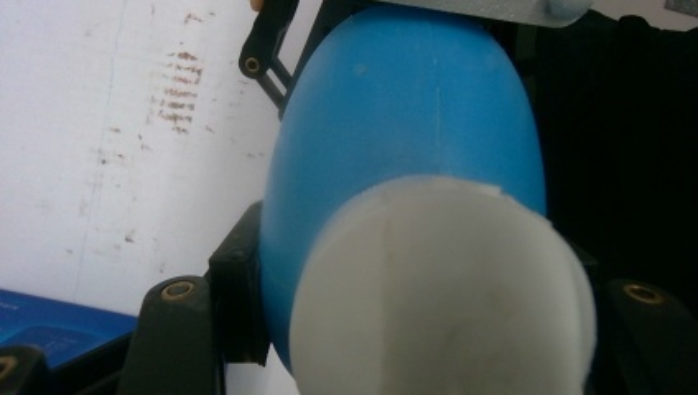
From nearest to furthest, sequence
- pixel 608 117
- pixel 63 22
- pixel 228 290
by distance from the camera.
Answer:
pixel 228 290 → pixel 63 22 → pixel 608 117

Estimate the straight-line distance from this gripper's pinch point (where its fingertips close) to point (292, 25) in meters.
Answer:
0.271

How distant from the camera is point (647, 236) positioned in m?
0.368

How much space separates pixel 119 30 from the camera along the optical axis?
1.043ft

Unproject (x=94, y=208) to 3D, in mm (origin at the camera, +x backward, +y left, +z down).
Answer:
(-337, 242, 10)

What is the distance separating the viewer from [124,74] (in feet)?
1.058

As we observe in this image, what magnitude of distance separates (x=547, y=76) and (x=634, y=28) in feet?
0.385

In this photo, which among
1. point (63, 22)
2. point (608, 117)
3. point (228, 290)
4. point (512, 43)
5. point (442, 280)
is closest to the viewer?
point (442, 280)

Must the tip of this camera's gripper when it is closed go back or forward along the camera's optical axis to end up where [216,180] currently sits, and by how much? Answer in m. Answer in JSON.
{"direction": "forward", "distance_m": 0.223}

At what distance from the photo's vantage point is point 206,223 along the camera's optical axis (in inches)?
13.48

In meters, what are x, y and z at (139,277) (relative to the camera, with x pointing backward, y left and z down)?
(-0.347, 0.206, 0.078)

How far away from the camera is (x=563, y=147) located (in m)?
0.411

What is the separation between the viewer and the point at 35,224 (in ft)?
1.109

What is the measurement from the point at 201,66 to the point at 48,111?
147 mm

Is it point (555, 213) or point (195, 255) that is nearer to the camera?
point (195, 255)

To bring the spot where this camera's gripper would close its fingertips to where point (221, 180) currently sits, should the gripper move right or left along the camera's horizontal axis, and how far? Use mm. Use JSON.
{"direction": "left", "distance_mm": 130}

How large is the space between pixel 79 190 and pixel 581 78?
537 millimetres

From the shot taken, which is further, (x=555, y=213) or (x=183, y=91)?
(x=555, y=213)

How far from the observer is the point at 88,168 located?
33.2 centimetres

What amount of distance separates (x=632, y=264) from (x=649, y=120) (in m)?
0.152

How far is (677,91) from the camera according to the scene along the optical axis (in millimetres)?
362

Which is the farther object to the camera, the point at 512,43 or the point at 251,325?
the point at 512,43

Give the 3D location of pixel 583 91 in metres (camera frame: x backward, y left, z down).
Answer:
(-0.400, -0.264, -0.120)

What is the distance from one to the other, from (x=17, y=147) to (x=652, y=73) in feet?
2.097

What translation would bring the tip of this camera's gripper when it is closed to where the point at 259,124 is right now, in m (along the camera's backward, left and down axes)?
(-0.218, 0.093, -0.076)

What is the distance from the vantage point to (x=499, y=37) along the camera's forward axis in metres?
0.120

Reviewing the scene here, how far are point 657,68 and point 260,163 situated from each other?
429 millimetres
